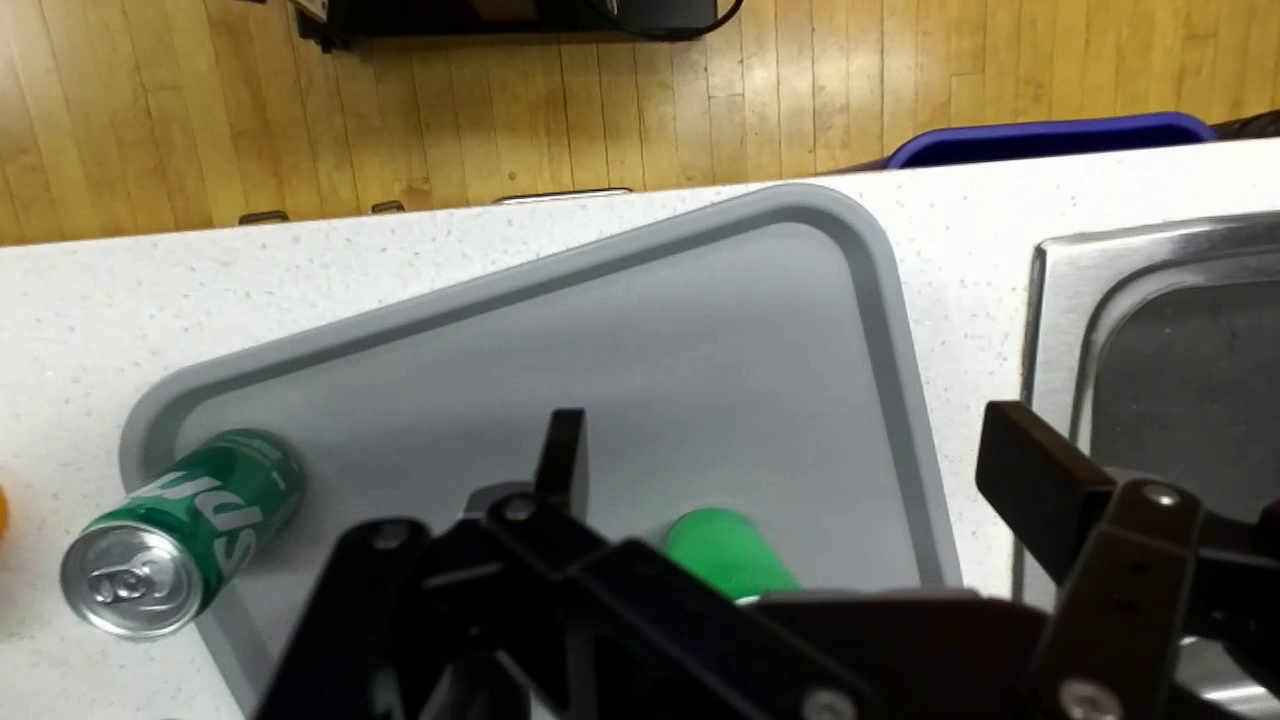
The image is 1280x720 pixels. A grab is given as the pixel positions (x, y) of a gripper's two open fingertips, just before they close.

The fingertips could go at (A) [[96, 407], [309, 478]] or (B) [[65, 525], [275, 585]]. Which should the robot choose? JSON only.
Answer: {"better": "B", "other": "misses"}

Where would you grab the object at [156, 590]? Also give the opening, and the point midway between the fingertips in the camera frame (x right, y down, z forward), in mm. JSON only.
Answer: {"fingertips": [[102, 482], [245, 602]], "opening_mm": 79, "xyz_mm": [-206, 84, 320]}

